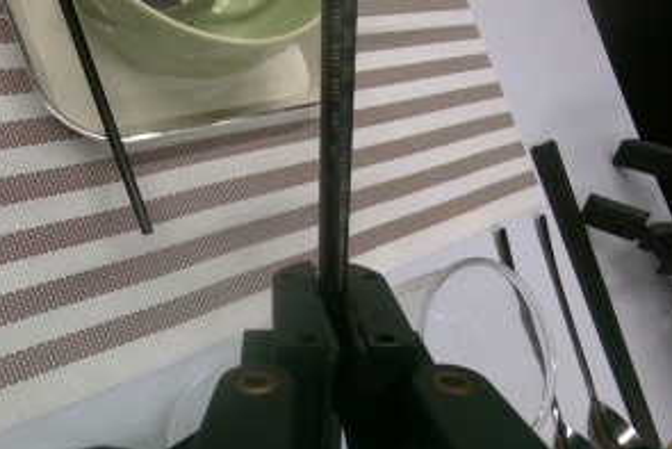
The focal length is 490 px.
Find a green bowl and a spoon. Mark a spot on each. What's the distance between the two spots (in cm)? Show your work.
Green bowl: pixel (210, 49), depth ≈ 17.9 cm
Spoon: pixel (616, 436), depth ≈ 32.5 cm
Difference in the image plane ≈ 31.5 cm
Depth difference = 32.5 - 17.9 = 14.6 cm
Distance = √(difference in the image plane² + depth difference²) = √(31.5² + 14.6²) = 34.7 cm
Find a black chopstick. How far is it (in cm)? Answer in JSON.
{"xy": [92, 74], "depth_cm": 19.5}
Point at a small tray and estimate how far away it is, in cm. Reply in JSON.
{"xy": [174, 108], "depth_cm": 23.1}
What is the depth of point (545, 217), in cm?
34.9
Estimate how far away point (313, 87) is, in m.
0.265
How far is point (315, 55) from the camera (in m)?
0.265
